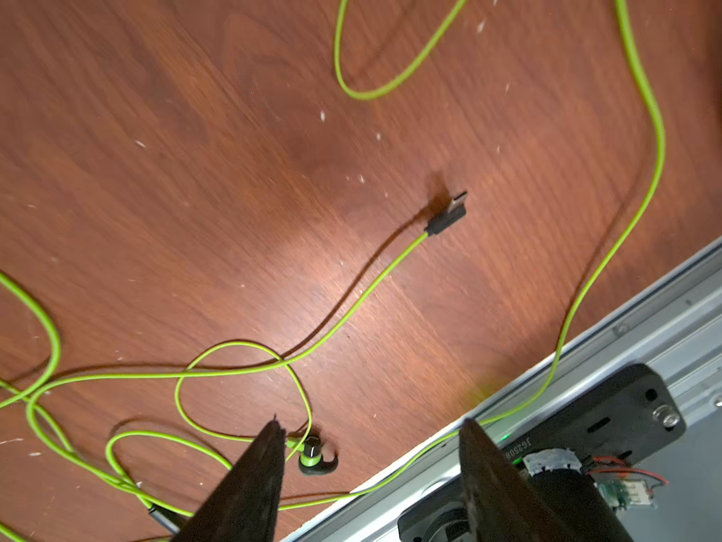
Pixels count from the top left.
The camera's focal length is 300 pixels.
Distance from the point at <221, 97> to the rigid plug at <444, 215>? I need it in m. 0.10 metres.
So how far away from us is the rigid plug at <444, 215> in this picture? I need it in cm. 13 centimetres.
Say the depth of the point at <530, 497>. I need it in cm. 6 centimetres.
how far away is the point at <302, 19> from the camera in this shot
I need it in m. 0.11 metres.
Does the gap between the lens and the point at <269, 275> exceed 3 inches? Yes.
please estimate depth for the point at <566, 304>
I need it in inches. 6 inches.
